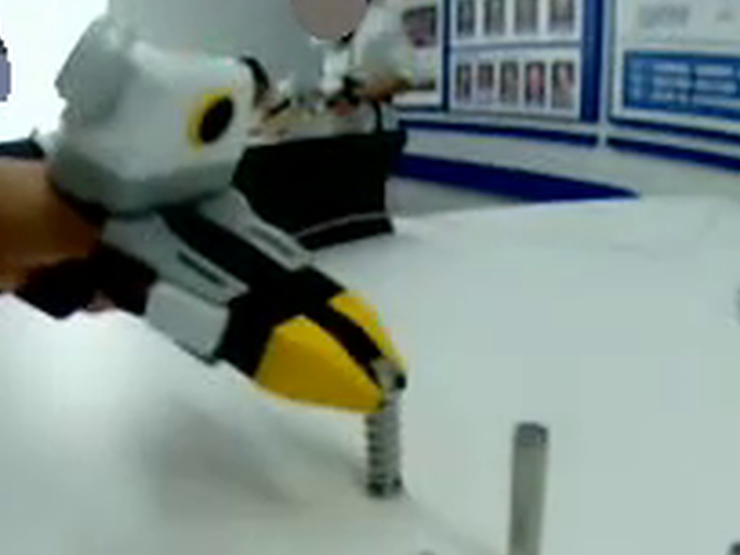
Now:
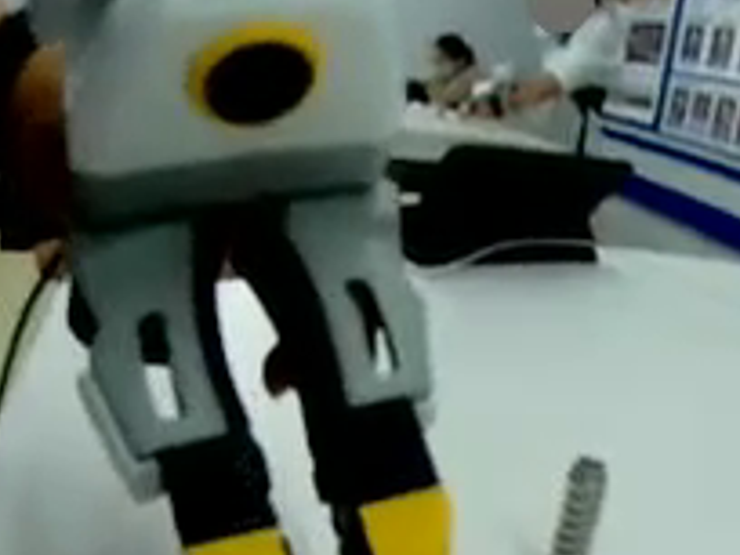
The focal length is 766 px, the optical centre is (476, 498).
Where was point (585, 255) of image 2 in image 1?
[382, 226]
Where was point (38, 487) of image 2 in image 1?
out of view
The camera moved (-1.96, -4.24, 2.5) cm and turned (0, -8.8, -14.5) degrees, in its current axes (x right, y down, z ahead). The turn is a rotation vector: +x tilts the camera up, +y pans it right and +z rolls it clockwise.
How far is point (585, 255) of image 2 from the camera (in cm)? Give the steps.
In image 1: (382, 226)
Lens distortion: too large to triangulate
Estimated depth: about 77.8 cm
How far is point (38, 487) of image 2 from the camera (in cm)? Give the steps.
In image 1: out of view, so can't triangulate
Estimated depth: about 29.5 cm
